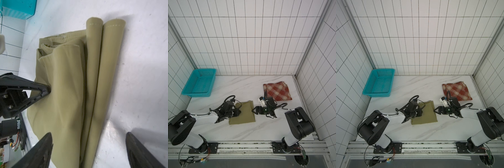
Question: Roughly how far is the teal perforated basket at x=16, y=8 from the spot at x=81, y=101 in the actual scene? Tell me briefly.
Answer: Somewhere around 0.446m.

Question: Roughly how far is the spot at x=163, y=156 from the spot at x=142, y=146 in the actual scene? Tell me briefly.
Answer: Somewhere around 0.022m.

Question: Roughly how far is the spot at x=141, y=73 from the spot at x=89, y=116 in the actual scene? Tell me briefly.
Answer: Somewhere around 0.075m.

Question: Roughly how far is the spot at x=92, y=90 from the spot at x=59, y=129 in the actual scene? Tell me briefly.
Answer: Somewhere around 0.083m.

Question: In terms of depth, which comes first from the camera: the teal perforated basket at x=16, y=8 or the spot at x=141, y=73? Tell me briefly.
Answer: The nearer one is the spot at x=141, y=73.

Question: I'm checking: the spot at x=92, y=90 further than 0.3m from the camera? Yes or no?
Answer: no

